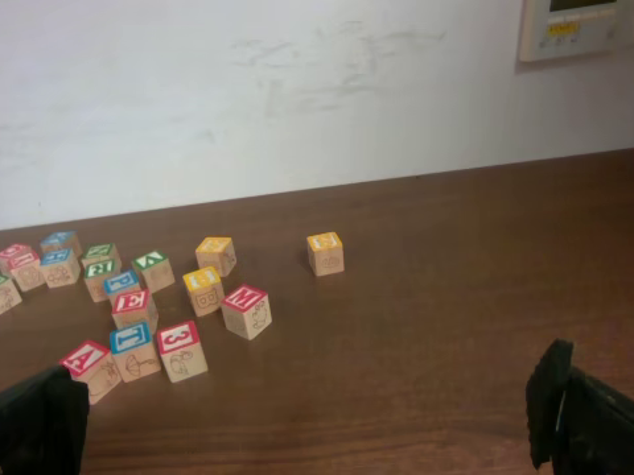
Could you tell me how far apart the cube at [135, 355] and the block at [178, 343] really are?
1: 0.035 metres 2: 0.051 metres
1
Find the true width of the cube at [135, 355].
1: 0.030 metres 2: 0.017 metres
1
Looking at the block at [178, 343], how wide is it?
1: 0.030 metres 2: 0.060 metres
1
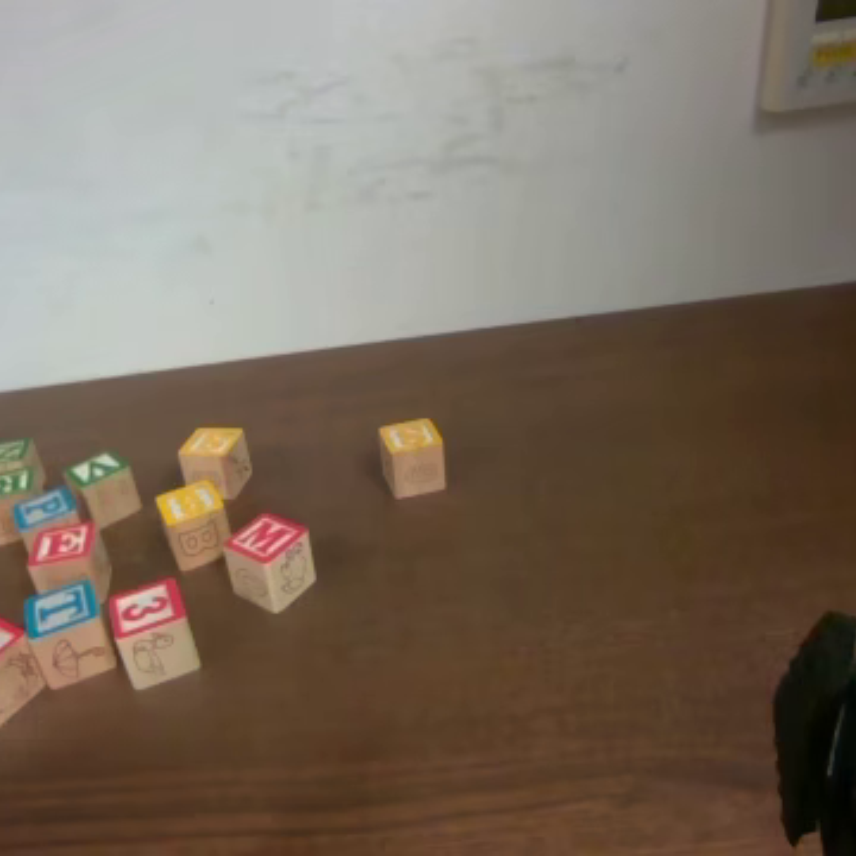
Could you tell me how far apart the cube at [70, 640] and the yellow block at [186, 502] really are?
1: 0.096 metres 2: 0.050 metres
1
